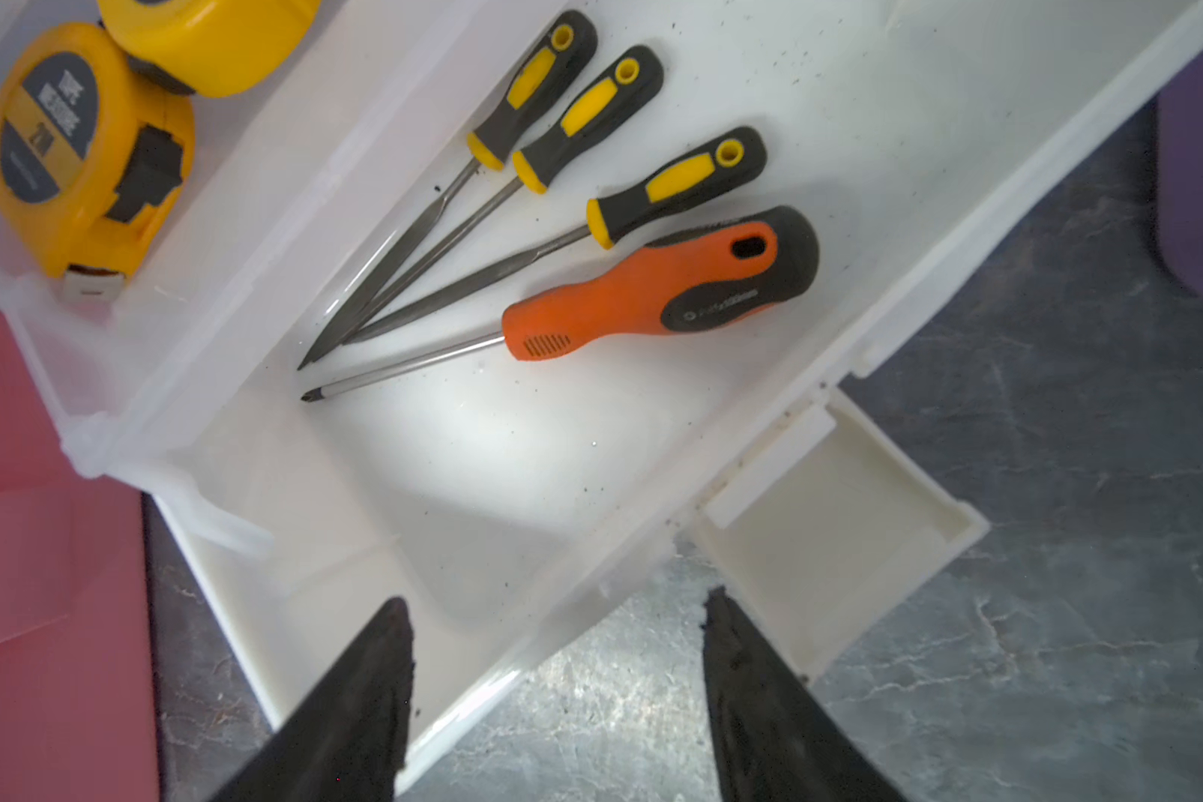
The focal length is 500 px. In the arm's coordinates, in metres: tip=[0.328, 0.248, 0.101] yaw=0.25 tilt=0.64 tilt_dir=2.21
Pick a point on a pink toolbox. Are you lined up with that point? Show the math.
Pink toolbox: at (1, 568)
Spot straight below the gripper: (621, 532)
Gap right in the image: about -0.213 m
Gap up in the image: about -0.014 m
Image right, in the arm's axes = (cos(yaw), sin(yaw)) = (cos(0.25), sin(0.25)) = (0.969, 0.247)
Image up, in the arm's axes = (-sin(yaw), cos(yaw)) = (-0.247, 0.969)
Move = gap right * image right + gap up * image up = -0.213 * (0.969, 0.247) + (-0.014) * (-0.247, 0.969) = (-0.203, -0.066) m
Goal = tip + move = (0.328, 0.248) + (-0.203, -0.066) = (0.125, 0.182) m
Distance to move = sqrt((-0.203)^2 + (-0.066)^2) = 0.213 m
Lined up (within 0.02 m)? 0.213 >= 0.02, so no
